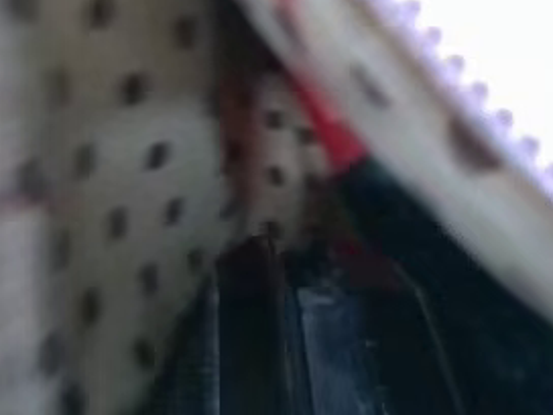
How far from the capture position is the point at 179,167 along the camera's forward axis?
86 millimetres

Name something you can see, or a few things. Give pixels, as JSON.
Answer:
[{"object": "markers", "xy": [342, 141]}]

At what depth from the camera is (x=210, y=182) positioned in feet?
0.300

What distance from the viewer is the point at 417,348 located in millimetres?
64

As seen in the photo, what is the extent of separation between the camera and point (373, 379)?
0.204ft

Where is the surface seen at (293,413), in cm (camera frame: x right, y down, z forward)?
(0.1, 1.5, 6.0)

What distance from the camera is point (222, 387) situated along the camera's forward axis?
0.063 m

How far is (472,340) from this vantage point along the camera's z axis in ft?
0.214

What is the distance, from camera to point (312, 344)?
0.213ft

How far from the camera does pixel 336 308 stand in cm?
6.8
